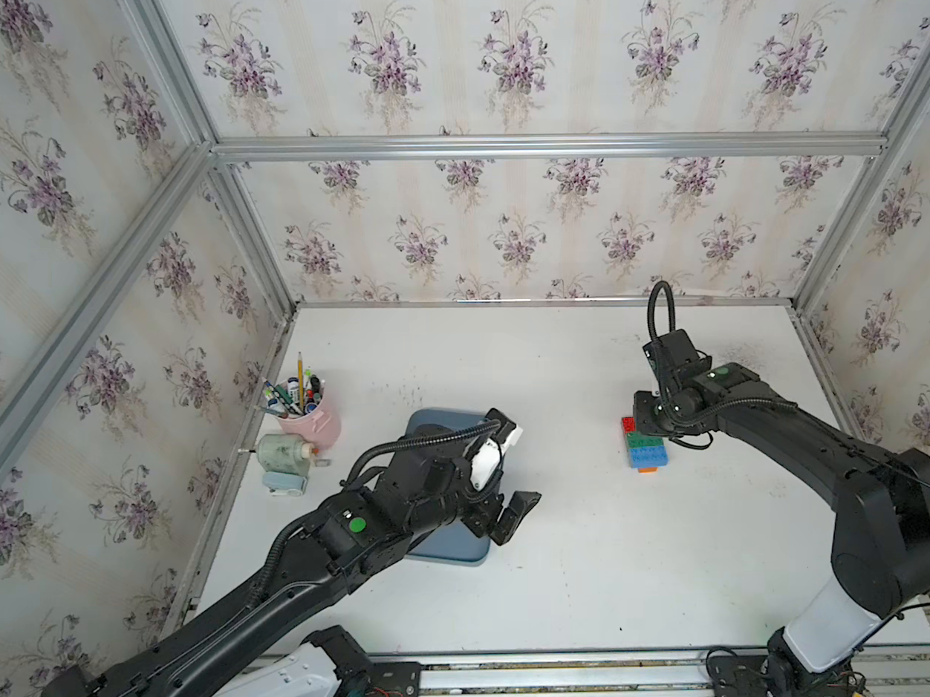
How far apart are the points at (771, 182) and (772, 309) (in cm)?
31.6
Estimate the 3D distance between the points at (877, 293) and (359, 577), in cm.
103.2
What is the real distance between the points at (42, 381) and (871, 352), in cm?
130.0
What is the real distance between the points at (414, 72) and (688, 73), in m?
0.457
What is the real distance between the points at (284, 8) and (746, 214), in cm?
90.6
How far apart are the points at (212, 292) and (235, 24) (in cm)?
45.3
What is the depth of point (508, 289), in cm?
124.8
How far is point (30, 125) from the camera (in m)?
0.637
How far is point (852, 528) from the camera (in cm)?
47.5
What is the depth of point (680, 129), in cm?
98.6
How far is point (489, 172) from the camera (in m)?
1.049
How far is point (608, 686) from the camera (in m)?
0.764
